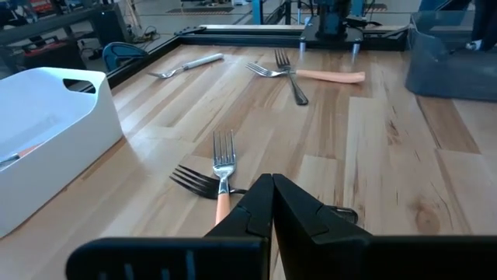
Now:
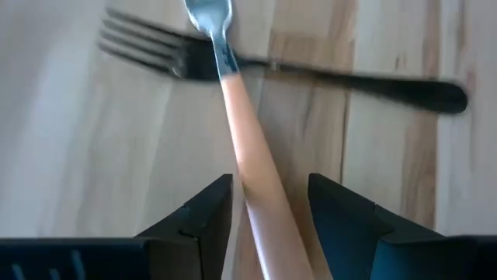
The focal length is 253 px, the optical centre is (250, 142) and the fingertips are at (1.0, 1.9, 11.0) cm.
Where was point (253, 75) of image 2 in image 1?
[236, 196]
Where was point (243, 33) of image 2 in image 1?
[237, 179]
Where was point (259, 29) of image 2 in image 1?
[246, 178]
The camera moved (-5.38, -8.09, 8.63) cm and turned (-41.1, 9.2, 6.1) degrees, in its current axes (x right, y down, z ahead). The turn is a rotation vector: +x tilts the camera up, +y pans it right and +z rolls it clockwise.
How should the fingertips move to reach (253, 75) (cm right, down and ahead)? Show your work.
In image 1: (236, 196)
Lens distortion: small
With the camera's turn undone = (236, 196) rotated by (41.1, -9.2, -6.1) degrees = (184, 4)
Disparity in y = 4 - 75 = -71 px
Pixels from centre = 4 - 142 = -138 px
Depth = (focal length * move down - pixels from centre * move ahead) / disparity = (253 * (-8.09) - (-138) * 8.63) / (-71) = (-2046.77 - (-1190.94)) / (-71) = -855.83 / (-71) = 12.1 cm
Right of the camera = (x - centre x) * depth / focal length = (253 - 250) * 12.1 / 253 = 0.1 cm
Down from the camera = (y - centre y) * depth / focal length = (75 - 142) * 12.1 / 253 = -3.2 cm
From the fingertips = (right, down, depth) - fingertips = (0.1, -3.2, 12.1) - (1.0, 1.9, 11.0) = (-0.9, -5.1, 1.1) cm
Would the fingertips close on that exact spot? no
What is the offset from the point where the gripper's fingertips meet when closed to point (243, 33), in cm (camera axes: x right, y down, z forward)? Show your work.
In image 1: (237, 179)
Lens distortion: small
With the camera's turn undone = (237, 179) rotated by (41.1, -9.2, -6.1) degrees = (181, -18)
Disparity in x = 181 - 243 = -62 px
Pixels from centre = 181 - 250 = -69 px
Depth = (focal length * move right - pixels from centre * move ahead) / disparity = (253 * (-5.38) - (-69) * 8.63) / (-62) = (-1361.14 - (-595.47)) / (-62) = -765.67 / (-62) = 12.3 cm
Right of the camera = (x - centre x) * depth / focal length = (243 - 250) * 12.3 / 253 = -0.3 cm
Down from the camera = (y - centre y) * depth / focal length = (33 - 142) * 12.3 / 253 = -5.3 cm
From the fingertips = (right, down, depth) - fingertips = (-0.3, -5.3, 12.3) - (1.0, 1.9, 11.0) = (-1.3, -7.2, 1.3) cm
Would the fingertips close on that exact spot? no
